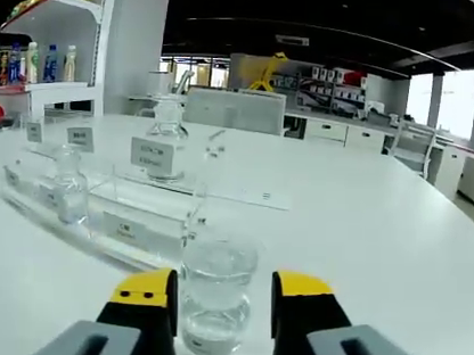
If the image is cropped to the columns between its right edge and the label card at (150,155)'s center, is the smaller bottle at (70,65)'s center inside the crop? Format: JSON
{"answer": "no"}
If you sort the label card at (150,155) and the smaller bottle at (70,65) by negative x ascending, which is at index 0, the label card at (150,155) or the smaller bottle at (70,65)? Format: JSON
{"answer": "the label card"}
